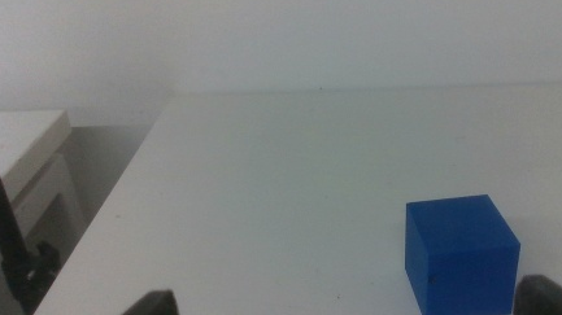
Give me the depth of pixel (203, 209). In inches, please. Approximately 18.1 in.
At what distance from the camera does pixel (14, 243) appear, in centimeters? Approximately 49.8 cm.
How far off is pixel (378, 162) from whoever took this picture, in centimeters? Approximately 49.4 cm.
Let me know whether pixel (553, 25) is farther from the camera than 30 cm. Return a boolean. True
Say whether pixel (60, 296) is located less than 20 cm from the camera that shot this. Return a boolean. False
